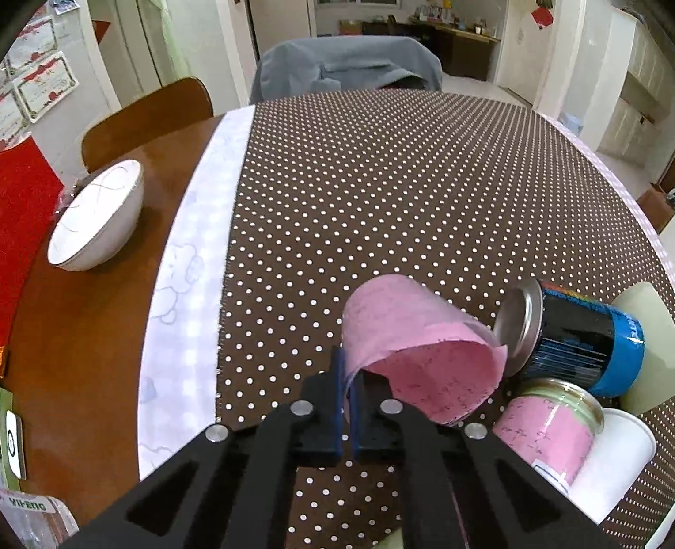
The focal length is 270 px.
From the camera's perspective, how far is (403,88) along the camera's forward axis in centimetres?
56.7

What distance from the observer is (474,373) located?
112 millimetres

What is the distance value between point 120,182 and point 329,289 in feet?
1.003

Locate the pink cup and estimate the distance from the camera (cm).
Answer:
(417,343), 9.1 cm

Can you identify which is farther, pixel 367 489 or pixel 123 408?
pixel 123 408

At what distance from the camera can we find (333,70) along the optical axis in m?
0.541

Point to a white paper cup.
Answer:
[613, 469]

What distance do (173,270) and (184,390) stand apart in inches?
4.31

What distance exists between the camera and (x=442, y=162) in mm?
279

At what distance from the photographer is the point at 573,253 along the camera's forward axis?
0.201 m

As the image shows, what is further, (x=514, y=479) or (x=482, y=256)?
(x=482, y=256)

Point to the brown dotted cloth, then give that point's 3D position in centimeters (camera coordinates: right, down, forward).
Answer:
(384, 188), at (4.5, -8.3, 25.1)

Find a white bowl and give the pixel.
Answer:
(96, 217)

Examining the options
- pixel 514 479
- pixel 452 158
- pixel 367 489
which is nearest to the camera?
pixel 514 479

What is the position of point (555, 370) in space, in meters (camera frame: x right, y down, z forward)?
(0.115, 0.049, 0.102)

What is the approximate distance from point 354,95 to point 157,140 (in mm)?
378

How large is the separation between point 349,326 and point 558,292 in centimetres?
12.3

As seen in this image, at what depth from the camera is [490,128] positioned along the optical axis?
1.104 ft

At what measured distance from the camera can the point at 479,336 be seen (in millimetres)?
95

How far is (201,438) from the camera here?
0.193 feet

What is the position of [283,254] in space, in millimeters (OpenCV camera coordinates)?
(-43, -16, 213)
